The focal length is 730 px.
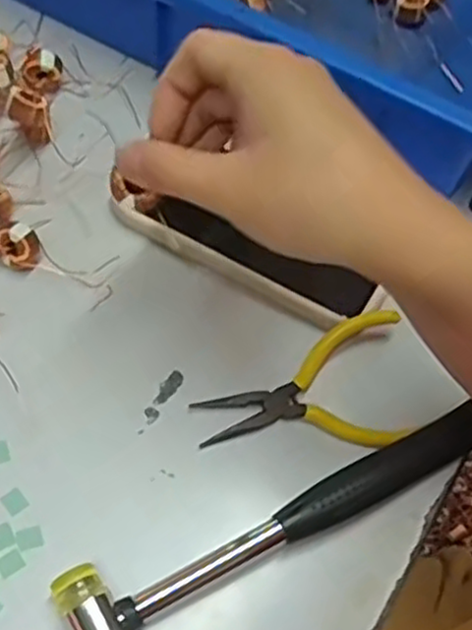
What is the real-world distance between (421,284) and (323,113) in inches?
2.87

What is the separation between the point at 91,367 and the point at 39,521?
87mm

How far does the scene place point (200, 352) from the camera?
0.400 m

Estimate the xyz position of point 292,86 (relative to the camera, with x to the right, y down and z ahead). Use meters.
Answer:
(0.020, -0.082, 0.279)

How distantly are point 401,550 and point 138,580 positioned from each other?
12.9cm

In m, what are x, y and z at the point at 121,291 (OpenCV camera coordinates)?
(-0.065, -0.012, 0.413)

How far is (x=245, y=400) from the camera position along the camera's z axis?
14.84 inches

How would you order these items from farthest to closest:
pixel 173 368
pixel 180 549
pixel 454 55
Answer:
pixel 454 55 → pixel 173 368 → pixel 180 549

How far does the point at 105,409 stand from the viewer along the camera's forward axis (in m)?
0.376

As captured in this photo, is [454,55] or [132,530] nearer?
[132,530]

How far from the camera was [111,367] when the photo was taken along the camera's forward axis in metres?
0.390

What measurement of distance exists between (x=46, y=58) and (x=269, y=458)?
28.0cm

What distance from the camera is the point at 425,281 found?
282mm

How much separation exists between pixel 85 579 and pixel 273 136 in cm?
20.2

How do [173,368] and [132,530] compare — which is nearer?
[132,530]

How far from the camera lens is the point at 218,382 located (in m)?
0.389

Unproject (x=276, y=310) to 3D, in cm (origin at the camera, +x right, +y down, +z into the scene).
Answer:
(2.2, -0.1, 41.7)

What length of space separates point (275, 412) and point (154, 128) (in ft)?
0.503

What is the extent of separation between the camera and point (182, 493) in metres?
0.357

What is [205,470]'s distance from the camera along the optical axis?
364 mm

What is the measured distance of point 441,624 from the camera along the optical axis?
454 millimetres

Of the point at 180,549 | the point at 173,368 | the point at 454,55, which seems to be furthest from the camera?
the point at 454,55
